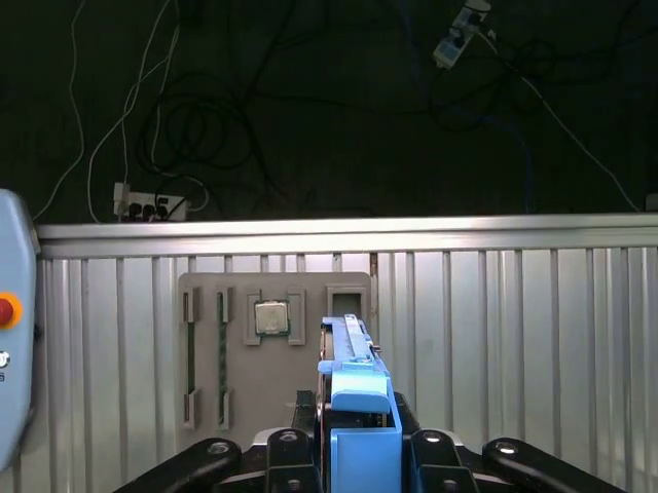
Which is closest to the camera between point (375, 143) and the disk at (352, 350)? disk at (352, 350)
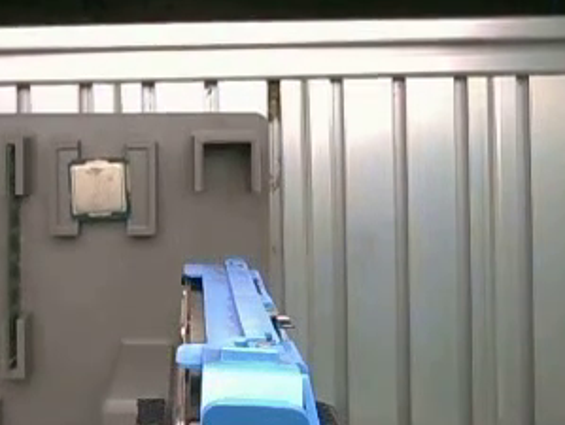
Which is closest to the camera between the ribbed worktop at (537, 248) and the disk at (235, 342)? disk
